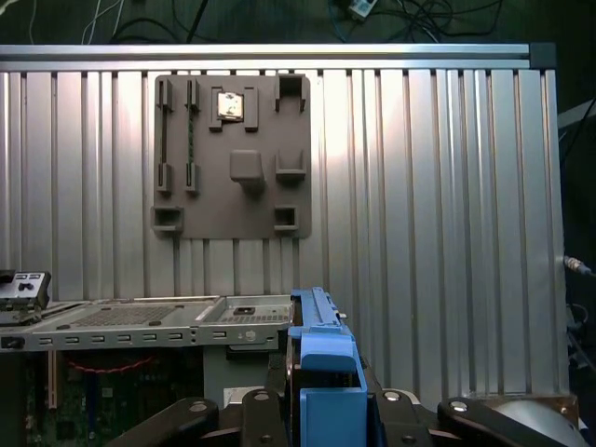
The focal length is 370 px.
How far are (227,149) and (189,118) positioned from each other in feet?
0.203

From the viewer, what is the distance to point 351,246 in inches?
19.80

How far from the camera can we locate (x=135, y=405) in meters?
0.462

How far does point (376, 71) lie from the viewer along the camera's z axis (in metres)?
0.515

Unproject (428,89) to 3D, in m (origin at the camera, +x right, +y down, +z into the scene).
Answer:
(0.184, -0.195, 0.515)

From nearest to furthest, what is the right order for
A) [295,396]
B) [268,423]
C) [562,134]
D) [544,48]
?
[268,423]
[295,396]
[544,48]
[562,134]

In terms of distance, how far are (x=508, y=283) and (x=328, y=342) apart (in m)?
0.482

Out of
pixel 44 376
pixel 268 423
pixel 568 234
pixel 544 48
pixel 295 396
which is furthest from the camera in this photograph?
pixel 568 234

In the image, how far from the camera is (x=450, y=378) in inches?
19.78

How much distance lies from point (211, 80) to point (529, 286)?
1.709ft

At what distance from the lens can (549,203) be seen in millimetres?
518

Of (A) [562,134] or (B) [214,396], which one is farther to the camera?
(A) [562,134]

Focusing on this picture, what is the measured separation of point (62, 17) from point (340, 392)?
1735mm

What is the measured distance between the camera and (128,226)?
491 millimetres

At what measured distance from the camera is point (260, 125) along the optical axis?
1.615 ft

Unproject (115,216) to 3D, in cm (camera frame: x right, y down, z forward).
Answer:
(-24.5, -1.6, 49.3)

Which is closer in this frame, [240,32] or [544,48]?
[544,48]

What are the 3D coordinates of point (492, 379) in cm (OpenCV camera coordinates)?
(26.9, 20.9, 50.5)

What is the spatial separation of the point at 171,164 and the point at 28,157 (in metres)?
0.194

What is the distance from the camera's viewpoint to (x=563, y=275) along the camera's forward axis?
51.3 cm

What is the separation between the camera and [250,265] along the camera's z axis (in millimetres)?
494

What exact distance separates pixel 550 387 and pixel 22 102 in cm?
82.2

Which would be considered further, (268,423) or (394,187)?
(394,187)
